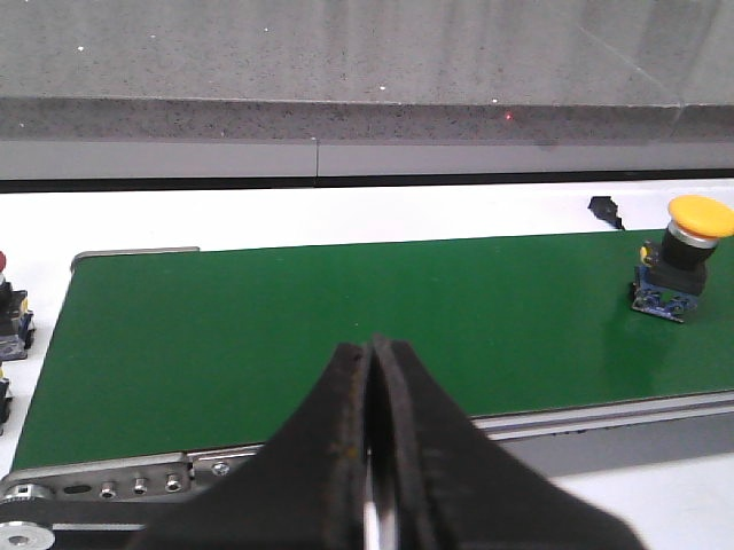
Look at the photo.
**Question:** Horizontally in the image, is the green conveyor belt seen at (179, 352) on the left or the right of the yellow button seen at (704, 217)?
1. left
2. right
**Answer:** 1

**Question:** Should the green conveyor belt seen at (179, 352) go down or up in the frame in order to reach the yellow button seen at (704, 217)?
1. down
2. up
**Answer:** 2

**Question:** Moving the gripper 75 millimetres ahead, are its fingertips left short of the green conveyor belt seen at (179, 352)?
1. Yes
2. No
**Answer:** 1

